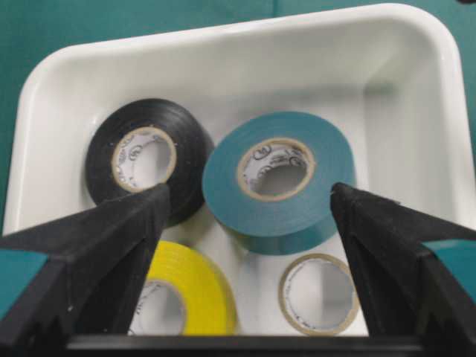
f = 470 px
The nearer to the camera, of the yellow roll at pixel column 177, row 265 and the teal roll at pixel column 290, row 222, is the teal roll.
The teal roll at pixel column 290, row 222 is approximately 2.7 inches in width.
